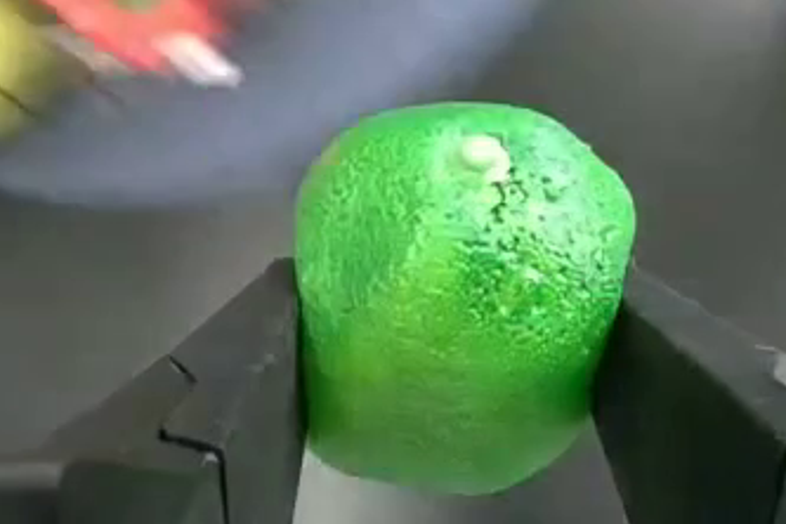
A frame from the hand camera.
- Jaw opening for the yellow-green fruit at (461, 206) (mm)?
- 37 millimetres.
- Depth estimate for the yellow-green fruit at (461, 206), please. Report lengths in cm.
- 8.3 centimetres.
